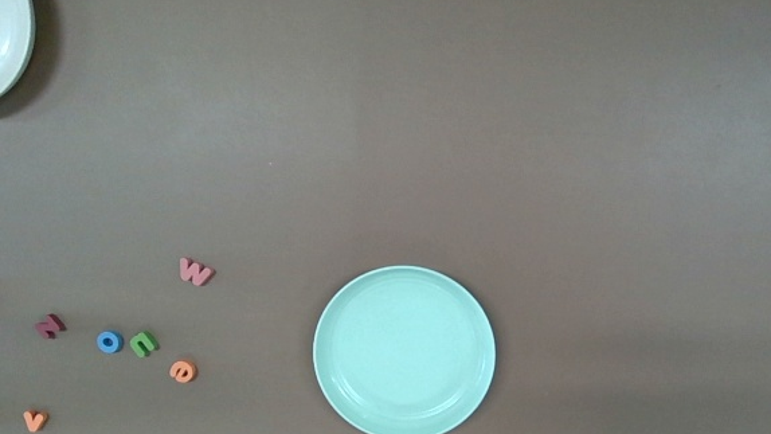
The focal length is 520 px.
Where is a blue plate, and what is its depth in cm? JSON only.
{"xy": [404, 343], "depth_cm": 58.3}
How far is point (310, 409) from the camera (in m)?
0.606
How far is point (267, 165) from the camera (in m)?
0.561
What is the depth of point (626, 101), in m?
0.538
